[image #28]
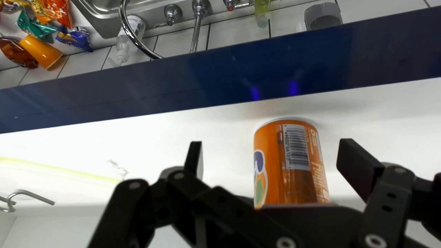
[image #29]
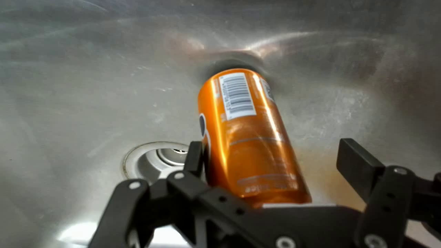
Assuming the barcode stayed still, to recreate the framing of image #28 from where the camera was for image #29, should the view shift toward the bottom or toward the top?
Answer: toward the top
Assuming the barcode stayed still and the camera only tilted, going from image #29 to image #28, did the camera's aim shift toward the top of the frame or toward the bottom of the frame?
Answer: toward the top of the frame
